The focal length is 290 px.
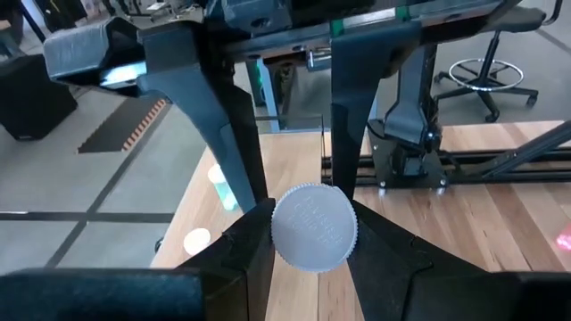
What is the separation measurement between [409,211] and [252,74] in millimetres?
1967

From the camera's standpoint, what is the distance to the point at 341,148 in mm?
135

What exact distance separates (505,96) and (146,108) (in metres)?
3.121

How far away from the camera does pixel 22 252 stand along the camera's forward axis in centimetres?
172.6

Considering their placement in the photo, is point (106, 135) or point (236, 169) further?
point (106, 135)

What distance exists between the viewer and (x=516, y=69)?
2.274 meters

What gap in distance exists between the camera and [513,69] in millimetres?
2290

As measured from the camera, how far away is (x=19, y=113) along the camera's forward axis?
256.0cm

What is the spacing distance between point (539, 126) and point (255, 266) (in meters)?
0.792

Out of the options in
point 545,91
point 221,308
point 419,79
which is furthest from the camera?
point 545,91

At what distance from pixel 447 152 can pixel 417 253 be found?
23.24 inches

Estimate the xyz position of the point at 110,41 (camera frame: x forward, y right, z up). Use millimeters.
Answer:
(129, -80, 55)

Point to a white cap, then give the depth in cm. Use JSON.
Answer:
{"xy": [311, 226], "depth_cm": 8.6}

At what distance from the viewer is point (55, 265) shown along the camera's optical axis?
5.321ft

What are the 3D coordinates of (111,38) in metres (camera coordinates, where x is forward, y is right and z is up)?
(0.129, -0.080, 0.056)

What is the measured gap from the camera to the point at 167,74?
12.3cm

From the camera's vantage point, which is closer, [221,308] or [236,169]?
[221,308]

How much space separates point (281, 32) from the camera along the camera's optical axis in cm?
13.4
